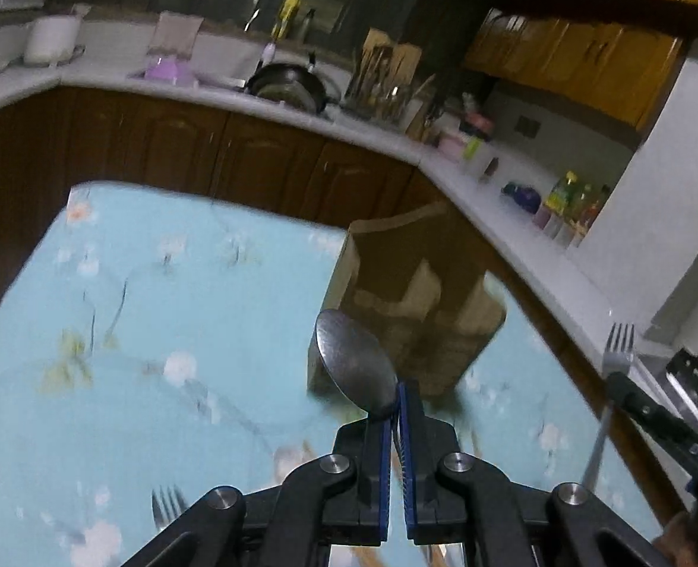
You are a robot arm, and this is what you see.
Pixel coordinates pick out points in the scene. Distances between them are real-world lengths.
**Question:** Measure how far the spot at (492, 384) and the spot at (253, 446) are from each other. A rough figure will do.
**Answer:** About 32 centimeters.

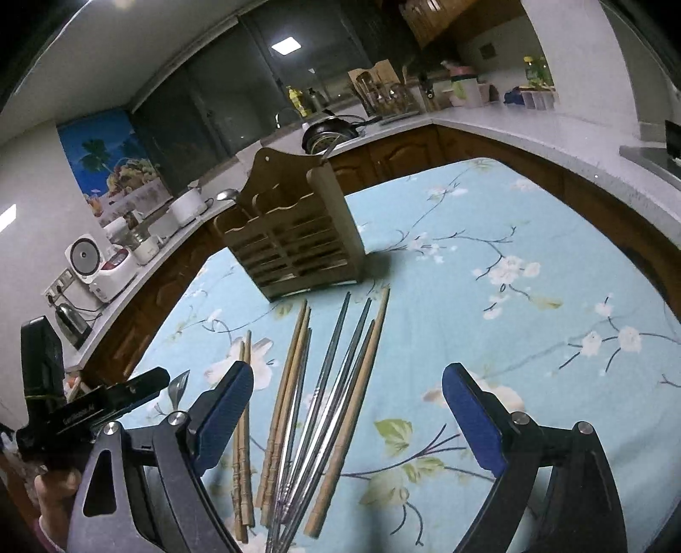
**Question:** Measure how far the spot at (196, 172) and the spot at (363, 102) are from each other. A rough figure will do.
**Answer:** About 134 centimeters.

